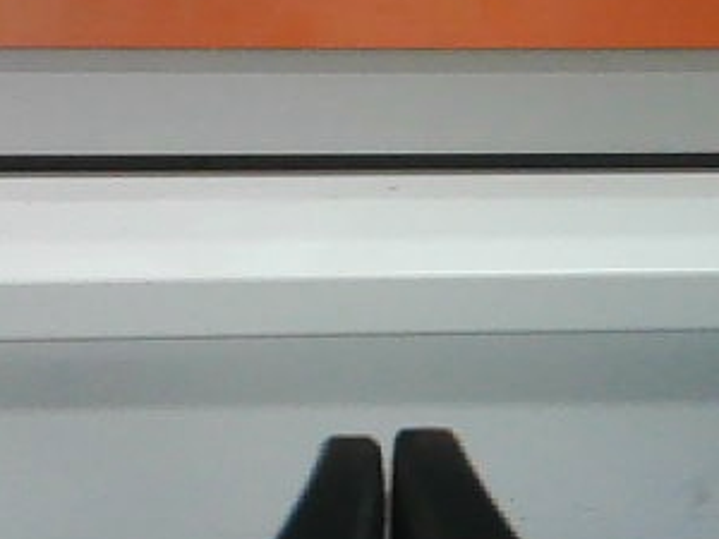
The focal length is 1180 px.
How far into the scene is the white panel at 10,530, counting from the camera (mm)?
376 mm
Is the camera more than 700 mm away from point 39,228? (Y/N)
N
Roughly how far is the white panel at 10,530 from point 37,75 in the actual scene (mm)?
142 mm
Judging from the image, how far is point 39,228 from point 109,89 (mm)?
50 mm
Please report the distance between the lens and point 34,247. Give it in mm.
342 mm
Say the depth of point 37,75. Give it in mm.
362 mm
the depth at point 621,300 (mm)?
344 mm
